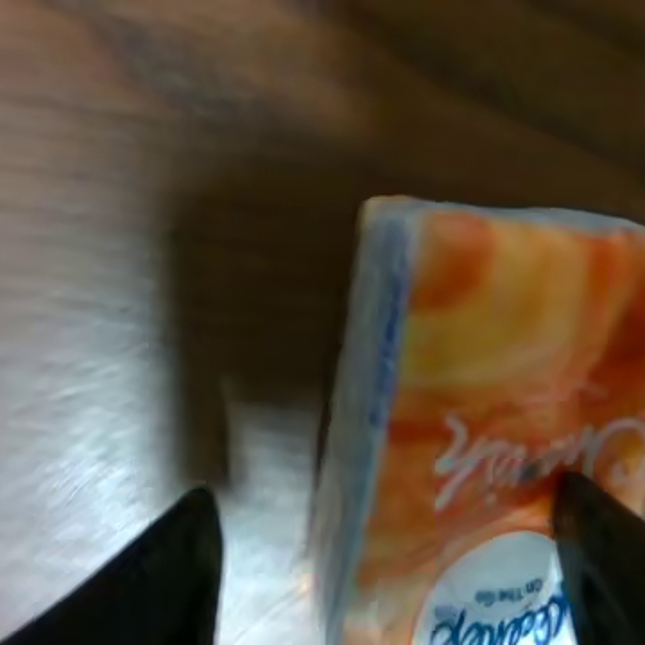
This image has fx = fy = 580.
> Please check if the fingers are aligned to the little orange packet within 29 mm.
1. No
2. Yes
1
